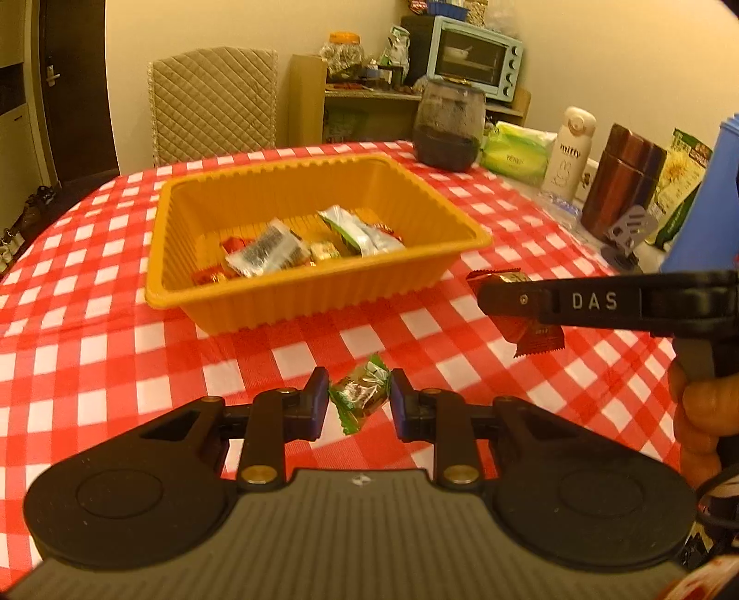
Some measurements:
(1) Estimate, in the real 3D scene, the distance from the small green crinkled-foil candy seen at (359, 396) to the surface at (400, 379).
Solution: Roughly 25 mm in a straight line.
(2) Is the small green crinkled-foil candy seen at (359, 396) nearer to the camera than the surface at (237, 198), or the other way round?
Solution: The small green crinkled-foil candy seen at (359, 396), it seems.
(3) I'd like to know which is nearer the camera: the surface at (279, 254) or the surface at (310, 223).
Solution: Going with the surface at (279, 254).
